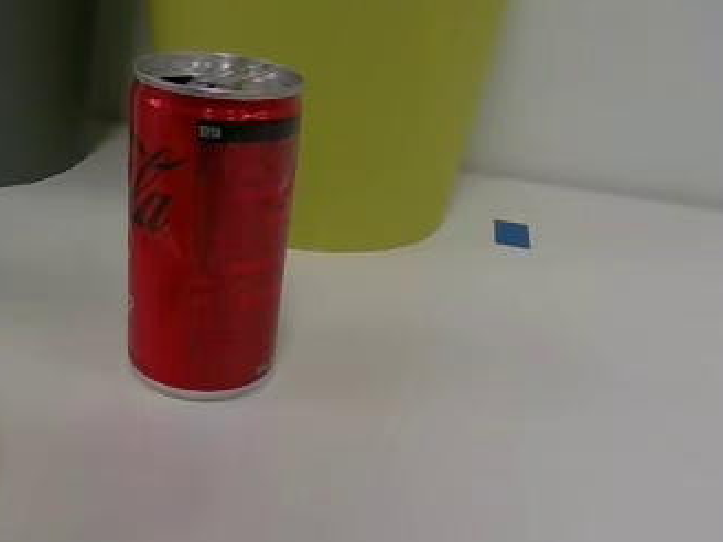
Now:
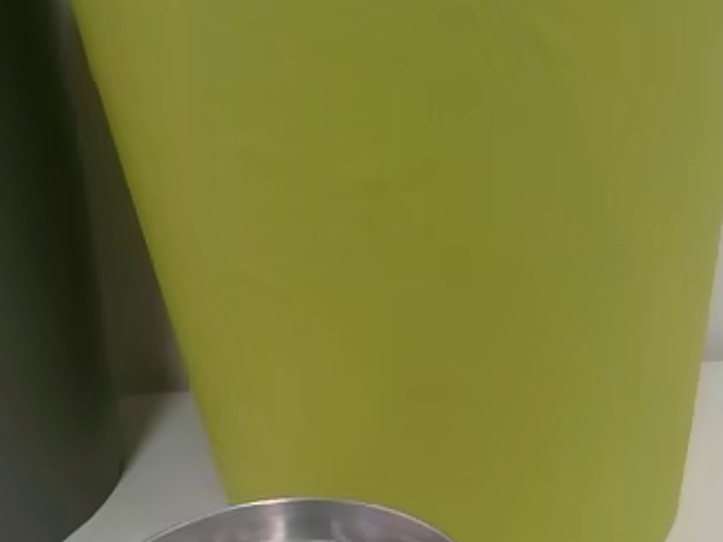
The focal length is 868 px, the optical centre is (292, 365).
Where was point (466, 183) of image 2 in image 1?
out of view
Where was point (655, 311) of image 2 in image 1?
[436, 80]
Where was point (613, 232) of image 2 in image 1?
[418, 22]
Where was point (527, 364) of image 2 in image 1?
[359, 88]
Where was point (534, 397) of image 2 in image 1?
[359, 110]
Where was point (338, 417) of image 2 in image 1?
hidden
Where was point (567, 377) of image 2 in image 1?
[379, 103]
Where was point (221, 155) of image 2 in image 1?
out of view
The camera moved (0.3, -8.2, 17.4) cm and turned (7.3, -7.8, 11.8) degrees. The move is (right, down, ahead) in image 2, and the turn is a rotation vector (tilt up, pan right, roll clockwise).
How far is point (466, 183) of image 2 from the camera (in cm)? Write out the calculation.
In image 1: out of view, so can't triangulate
Estimated depth ≈ 18.9 cm
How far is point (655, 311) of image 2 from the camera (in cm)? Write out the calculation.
In image 1: (436, 80)
Lens distortion: small
Without the rotation = (436, 80) rotated by (-7.3, 7.8, -11.8) degrees = (502, 157)
Disparity in y = 157 - 311 = -154 px
Pixels from centre = 157 - 365 = -208 px
Depth = (focal length × move down - pixels from centre × move ahead) / disparity = (868 × (-8.2) - (-208) × 17.4) / (-154) = (-7117.6 - (-3619.2)) / (-154) = -3498.4 / (-154) = 22.7 cm
